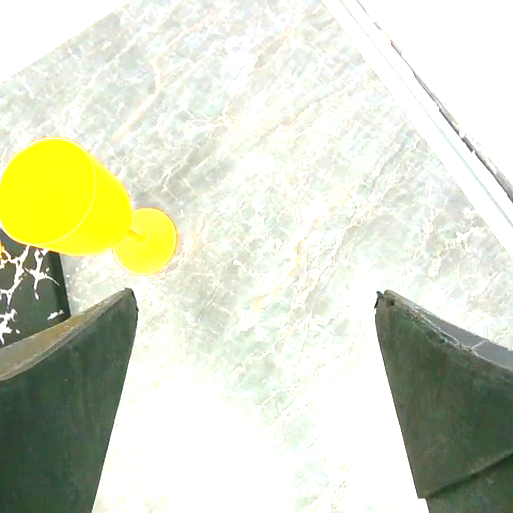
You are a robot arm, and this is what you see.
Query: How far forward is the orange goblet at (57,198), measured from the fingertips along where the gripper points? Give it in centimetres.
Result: 18.5cm
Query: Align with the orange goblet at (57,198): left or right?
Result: left
